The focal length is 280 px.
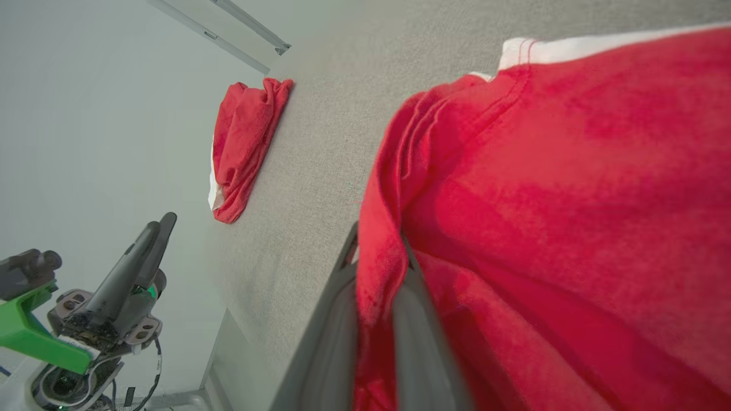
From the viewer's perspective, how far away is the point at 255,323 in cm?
28.6

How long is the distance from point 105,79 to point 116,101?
0.179ft

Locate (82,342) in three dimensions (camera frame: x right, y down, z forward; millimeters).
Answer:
(-203, 99, 190)

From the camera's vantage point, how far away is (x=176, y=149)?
2.561ft

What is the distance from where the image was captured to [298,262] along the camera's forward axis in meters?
0.25

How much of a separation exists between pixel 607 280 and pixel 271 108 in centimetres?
36.3

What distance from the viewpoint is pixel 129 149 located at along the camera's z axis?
0.72 metres

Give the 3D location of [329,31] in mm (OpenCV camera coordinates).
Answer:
(-46, -220, 354)

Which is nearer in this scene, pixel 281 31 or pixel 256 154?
pixel 256 154

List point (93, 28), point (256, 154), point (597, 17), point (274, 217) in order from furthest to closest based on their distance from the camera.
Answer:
point (93, 28)
point (256, 154)
point (274, 217)
point (597, 17)

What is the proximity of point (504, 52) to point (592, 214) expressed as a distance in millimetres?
97

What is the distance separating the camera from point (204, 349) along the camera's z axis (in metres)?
0.86

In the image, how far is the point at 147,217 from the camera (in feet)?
2.50

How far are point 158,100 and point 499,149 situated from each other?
90.2 cm

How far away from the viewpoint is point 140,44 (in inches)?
27.18

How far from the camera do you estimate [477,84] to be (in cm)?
14.2

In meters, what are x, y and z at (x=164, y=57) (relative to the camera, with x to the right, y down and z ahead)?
(-0.532, -0.389, 0.722)

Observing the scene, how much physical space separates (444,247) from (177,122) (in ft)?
2.91

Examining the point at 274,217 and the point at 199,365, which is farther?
the point at 199,365

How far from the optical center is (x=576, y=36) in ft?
0.44

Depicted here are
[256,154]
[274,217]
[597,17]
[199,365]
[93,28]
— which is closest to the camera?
[597,17]

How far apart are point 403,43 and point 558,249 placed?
0.662 feet

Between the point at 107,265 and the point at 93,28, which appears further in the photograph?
the point at 107,265
